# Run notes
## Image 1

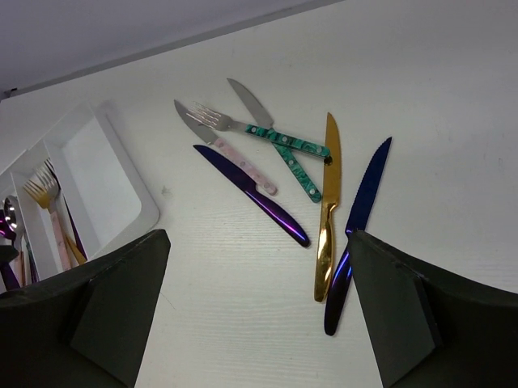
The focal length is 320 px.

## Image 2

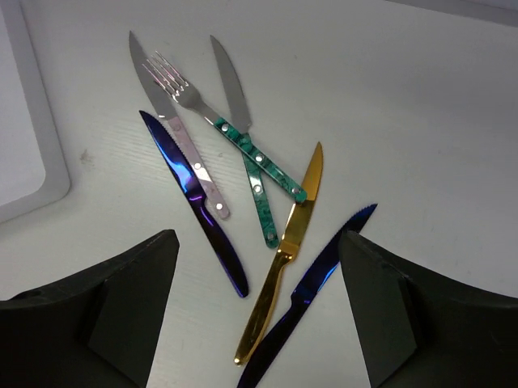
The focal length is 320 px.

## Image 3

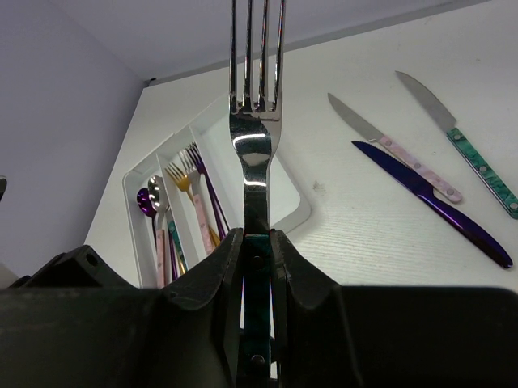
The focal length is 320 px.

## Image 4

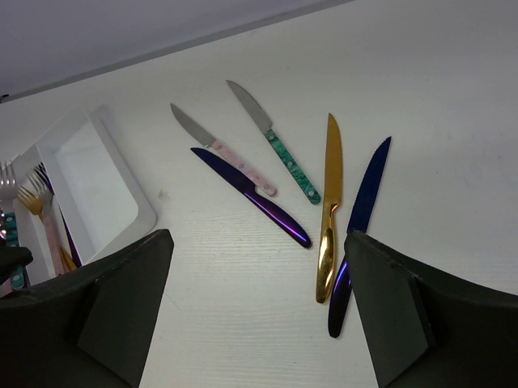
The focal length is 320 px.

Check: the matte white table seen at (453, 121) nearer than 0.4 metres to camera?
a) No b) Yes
b
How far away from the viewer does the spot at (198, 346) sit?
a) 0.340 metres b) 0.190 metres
a
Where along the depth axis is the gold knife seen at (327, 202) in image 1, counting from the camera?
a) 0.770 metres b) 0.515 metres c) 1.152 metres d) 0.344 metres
d
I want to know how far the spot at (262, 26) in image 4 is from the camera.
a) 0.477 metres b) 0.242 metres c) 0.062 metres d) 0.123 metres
a
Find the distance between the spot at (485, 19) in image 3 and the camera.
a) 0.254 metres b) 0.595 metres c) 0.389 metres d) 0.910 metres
c
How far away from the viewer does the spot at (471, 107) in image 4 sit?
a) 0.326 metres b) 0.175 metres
a
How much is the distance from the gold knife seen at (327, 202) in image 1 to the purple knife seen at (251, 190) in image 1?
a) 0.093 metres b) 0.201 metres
a
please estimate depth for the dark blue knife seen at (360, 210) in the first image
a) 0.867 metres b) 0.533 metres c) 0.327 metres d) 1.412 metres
c
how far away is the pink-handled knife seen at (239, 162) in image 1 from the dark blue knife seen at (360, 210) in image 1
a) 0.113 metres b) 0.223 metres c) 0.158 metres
c
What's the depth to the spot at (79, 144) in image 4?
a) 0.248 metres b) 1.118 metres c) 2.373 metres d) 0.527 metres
d
